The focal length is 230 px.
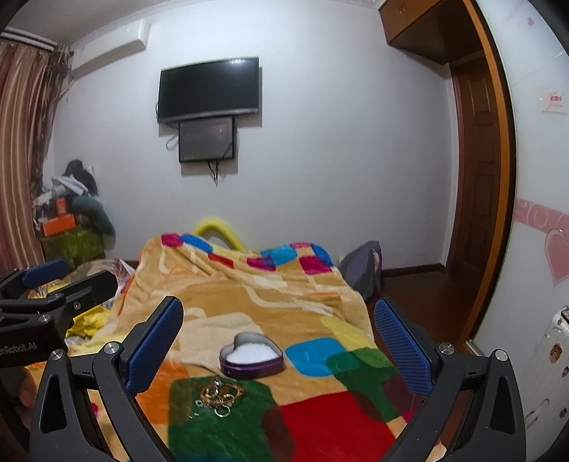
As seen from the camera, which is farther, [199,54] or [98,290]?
[199,54]

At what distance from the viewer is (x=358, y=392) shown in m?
0.261

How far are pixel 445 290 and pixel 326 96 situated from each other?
1817 mm

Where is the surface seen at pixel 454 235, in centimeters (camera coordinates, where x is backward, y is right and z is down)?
(-167.5, 156.3, 3.0)

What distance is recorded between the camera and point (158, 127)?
1369 millimetres

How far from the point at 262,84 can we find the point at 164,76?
2.397ft

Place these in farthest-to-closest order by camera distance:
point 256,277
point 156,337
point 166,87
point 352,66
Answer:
point 352,66 → point 166,87 → point 256,277 → point 156,337

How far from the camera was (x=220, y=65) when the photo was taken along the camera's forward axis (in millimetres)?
1231

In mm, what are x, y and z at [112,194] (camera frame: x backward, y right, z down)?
(-1450, -1383, -301)

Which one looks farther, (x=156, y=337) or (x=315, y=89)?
(x=315, y=89)

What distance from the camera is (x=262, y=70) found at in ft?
4.360

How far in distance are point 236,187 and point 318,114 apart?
772 mm

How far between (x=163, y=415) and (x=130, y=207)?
1.729 meters

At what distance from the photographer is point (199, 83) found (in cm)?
125.2

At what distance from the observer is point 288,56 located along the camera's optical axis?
1.310m

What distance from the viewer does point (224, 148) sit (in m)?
1.396

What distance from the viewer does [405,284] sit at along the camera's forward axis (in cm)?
171.4
